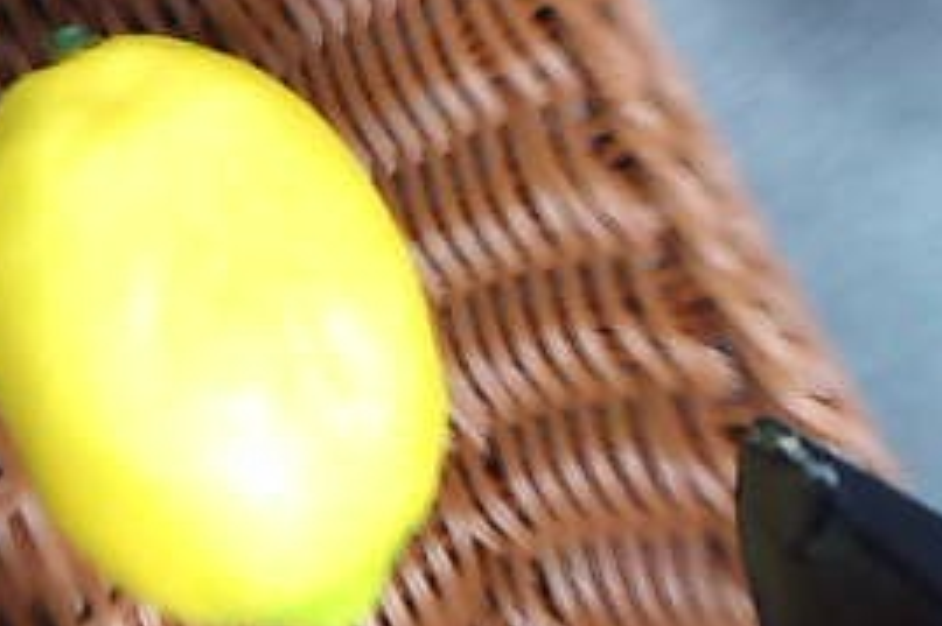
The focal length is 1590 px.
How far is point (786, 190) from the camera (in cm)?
28.8
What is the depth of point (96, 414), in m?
0.183
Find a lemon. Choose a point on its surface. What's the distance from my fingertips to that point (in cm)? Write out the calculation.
Where the fingertips would meet: at (308, 480), depth: about 13.3 cm
Lemon: at (187, 295), depth: about 18.4 cm
Ahead = object depth - fingertip depth = 18.4 - 13.3 = 5.1 cm
Right of the fingertips: about -1.4 cm
Down from the fingertips: about -1.1 cm
Straight-line distance = sqrt(ahead^2 + right^2 + down^2) = sqrt(5.1^2 + (-1.4)^2 + (-1.1)^2) = 5.4 cm
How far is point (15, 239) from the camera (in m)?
0.188
